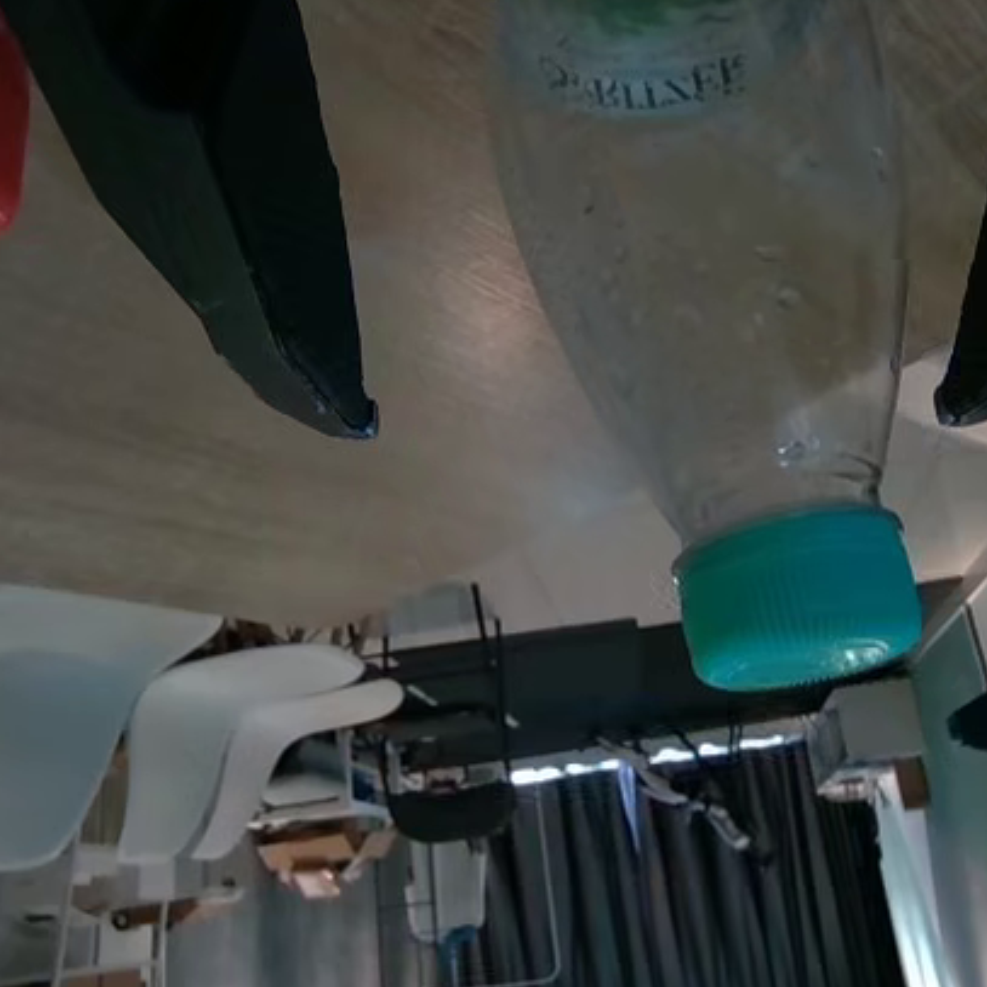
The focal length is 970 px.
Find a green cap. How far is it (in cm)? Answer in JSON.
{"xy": [801, 597], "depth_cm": 9.4}
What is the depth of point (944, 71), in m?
0.301
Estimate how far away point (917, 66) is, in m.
0.299
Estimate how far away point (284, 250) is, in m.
0.080
